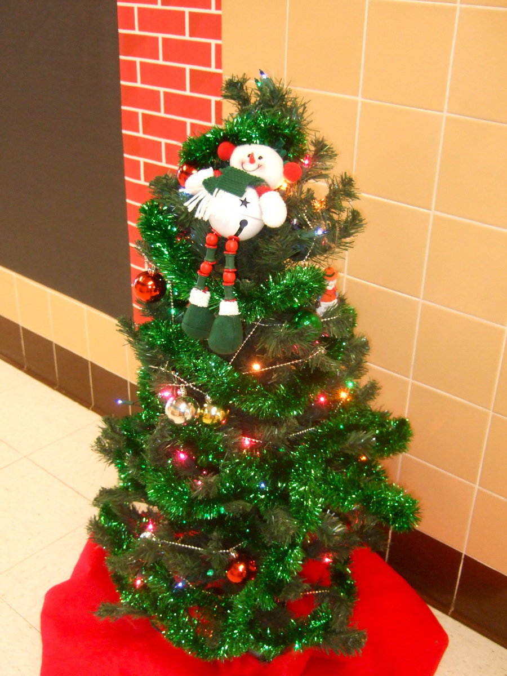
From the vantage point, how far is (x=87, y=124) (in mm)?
2100

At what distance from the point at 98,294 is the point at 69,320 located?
0.23 m

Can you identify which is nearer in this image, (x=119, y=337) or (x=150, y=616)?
(x=150, y=616)

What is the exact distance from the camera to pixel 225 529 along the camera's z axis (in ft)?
4.50

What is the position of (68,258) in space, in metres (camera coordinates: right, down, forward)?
(-0.66, -0.28, 2.37)

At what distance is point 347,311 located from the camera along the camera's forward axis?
126 centimetres

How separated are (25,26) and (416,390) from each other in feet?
5.45

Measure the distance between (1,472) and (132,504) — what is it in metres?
0.82

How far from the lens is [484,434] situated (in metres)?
1.55

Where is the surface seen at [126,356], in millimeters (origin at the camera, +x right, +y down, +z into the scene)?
(-443, 64, 2322)

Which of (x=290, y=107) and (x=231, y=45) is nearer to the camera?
(x=290, y=107)

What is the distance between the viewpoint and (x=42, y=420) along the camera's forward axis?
2.44 m

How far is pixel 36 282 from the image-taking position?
255 centimetres

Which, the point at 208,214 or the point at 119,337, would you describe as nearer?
the point at 208,214

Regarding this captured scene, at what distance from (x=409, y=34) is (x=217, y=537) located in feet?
3.61

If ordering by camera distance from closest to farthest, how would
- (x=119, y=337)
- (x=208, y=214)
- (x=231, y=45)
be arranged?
(x=208, y=214)
(x=231, y=45)
(x=119, y=337)

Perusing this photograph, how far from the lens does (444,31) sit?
132 centimetres

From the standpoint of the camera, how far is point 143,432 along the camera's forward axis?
56.9 inches

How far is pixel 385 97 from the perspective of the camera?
145 cm

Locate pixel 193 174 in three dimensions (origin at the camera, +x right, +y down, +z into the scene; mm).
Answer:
(-107, -293, 1191)

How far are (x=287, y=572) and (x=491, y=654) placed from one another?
28.3 inches

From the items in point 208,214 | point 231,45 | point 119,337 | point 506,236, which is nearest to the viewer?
point 208,214

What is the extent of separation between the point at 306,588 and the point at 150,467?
1.32 feet
